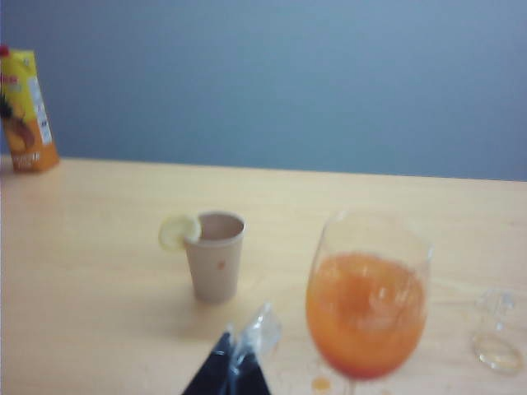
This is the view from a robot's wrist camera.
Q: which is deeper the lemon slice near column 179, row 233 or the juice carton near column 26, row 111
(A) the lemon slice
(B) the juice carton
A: B
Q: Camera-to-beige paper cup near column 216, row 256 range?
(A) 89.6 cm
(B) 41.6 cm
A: B
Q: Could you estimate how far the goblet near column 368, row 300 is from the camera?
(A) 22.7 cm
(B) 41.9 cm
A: A
